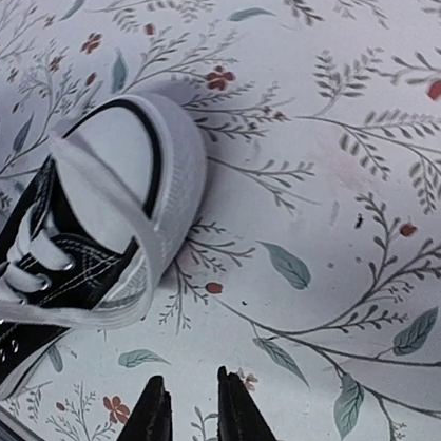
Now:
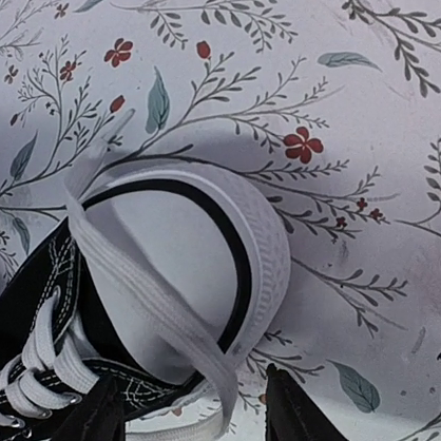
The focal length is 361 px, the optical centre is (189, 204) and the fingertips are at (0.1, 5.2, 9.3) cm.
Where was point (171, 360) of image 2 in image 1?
[115, 232]
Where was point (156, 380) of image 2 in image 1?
[103, 248]
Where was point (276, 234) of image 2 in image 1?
[189, 132]
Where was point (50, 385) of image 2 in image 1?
[27, 267]
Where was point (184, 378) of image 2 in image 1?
[124, 247]
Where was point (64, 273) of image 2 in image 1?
[43, 186]
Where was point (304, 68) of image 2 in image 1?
[219, 26]
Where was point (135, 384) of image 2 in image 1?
[88, 256]
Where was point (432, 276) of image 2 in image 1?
[334, 156]
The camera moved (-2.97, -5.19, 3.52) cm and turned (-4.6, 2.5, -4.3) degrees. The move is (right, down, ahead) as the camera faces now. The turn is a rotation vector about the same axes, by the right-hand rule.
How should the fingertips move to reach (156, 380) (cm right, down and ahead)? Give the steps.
In image 1: (103, 248)
Lens distortion: too large to triangulate
Depth ~ 10.4 cm
Right of the camera ~ -1.0 cm
Down from the camera ~ 5.5 cm
From the fingertips = (right, down, depth) - fingertips = (-1.0, 5.5, 10.4) - (0.1, 5.2, 9.3) = (-1.1, 0.3, 1.1) cm
If I closed now, would that point be between the fingertips? maybe
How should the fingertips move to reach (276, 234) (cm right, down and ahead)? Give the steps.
In image 1: (189, 132)
Lens distortion: small
Corrected for the turn = (189, 132) rotated by (4.6, -2.5, 4.3) degrees = (180, 101)
Parallax in y = 101 - 234 = -133 px
Pixels from centre = 101 - 204 = -103 px
Depth = (focal length * move down - pixels from centre * move ahead) / parallax = (361 * (-5.19) - (-103) * 3.52) / (-133) = (-1873.59 - (-362.56)) / (-133) = -1511.03 / (-133) = 11.4 cm
Right of the camera = (x - centre x) * depth / focal length = (276 - 189) * 11.4 / 361 = 2.7 cm
Down from the camera = (y - centre y) * depth / focal length = (234 - 204) * 11.4 / 361 = 0.9 cm
From the fingertips = (right, down, depth) - fingertips = (2.7, 0.9, 11.4) - (0.1, 5.2, 9.3) = (2.6, -4.3, 2.1) cm
If I closed now, would that point be between the fingertips? no
